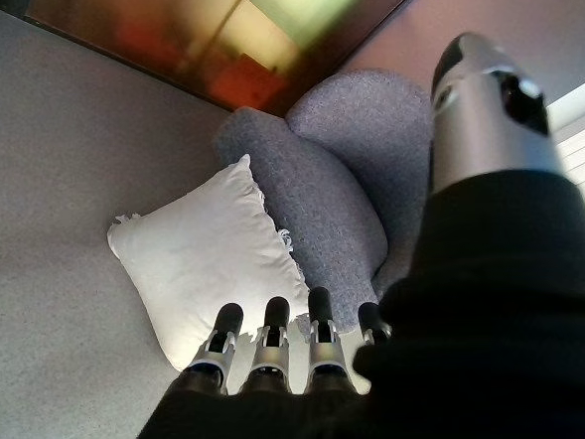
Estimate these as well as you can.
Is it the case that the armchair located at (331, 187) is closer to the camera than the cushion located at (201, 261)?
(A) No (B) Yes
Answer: (A)
